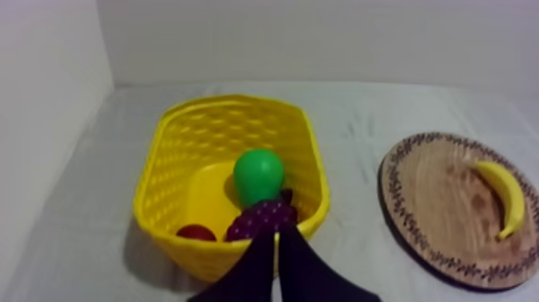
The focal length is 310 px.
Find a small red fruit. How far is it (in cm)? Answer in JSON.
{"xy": [193, 230], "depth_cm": 32.9}
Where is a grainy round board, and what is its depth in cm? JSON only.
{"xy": [442, 203], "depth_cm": 41.3}
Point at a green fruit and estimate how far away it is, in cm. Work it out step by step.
Position in the image: (259, 169)
Edges: (234, 183), (283, 167)
Size in pixels = sqrt((283 - 234)^2 + (183 - 167)^2) = 52 px
Physical size: about 6.5 cm
Depth = focal length * physical size / size in pixels = 310 * 6.5 / 52 = 38.8 cm
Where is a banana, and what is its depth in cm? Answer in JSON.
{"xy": [492, 171], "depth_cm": 43.0}
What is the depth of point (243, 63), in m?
0.69
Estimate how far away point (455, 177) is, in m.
0.45
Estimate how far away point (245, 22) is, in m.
0.63
